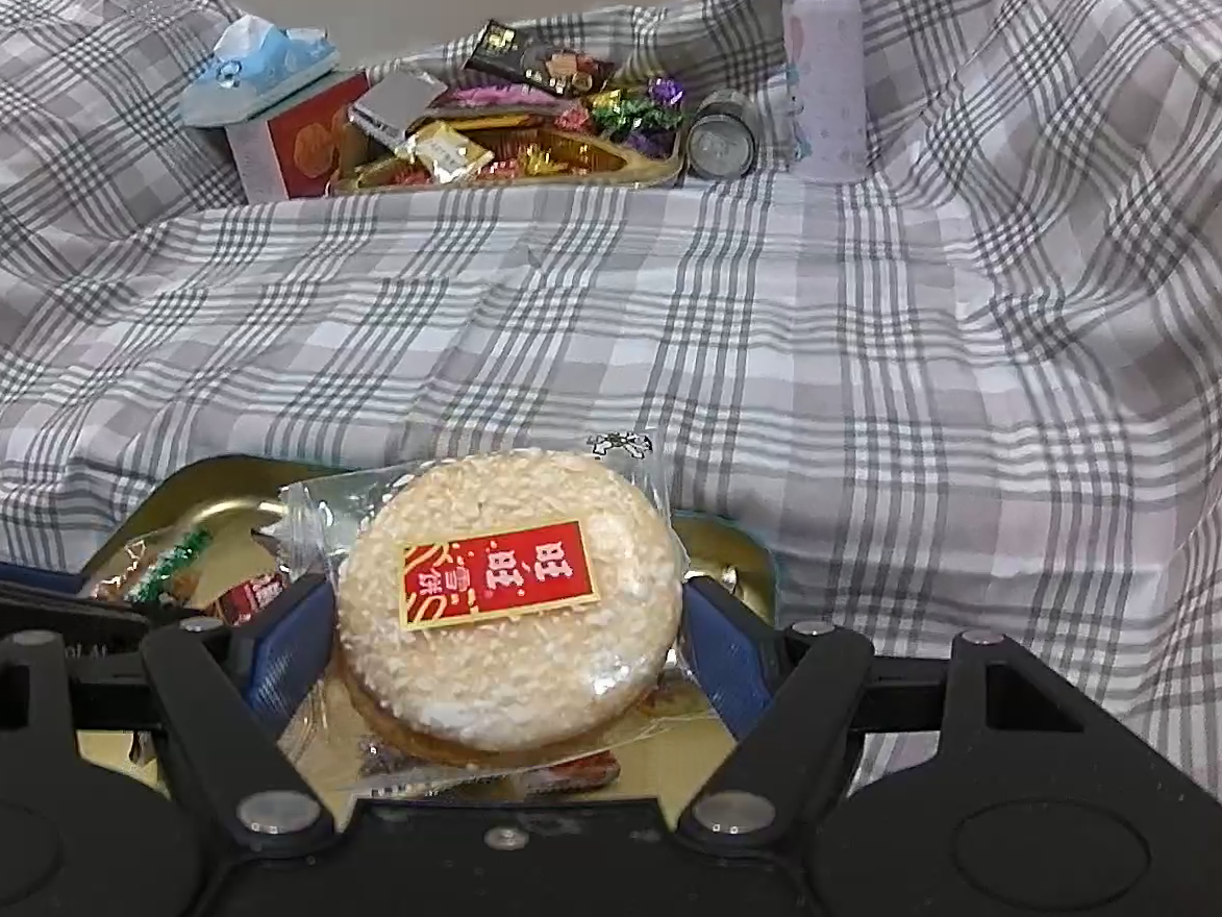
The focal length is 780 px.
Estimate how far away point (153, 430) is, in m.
0.431
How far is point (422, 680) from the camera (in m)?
0.124
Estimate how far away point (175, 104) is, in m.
0.665
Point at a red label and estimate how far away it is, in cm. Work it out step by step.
Position in the image: (507, 603)
Edges: (402, 591), (587, 561)
Span in the image = sqrt((587 - 402)**2 + (591 - 561)**2) = 187 px
Physical span ~ 3.3 cm
Distance from the camera = focal length * physical span / span in the image = 780 * 3.3 / 187 = 13.8 cm
